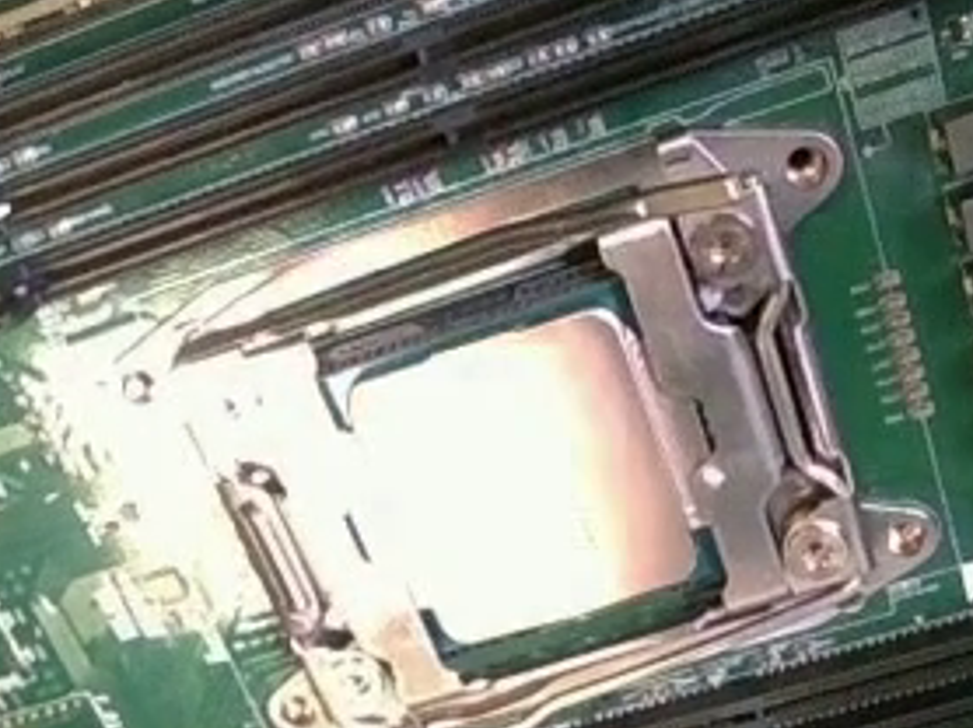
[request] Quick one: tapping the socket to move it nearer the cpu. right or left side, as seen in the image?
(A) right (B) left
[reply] A
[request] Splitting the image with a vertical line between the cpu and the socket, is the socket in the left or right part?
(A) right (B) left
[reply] A
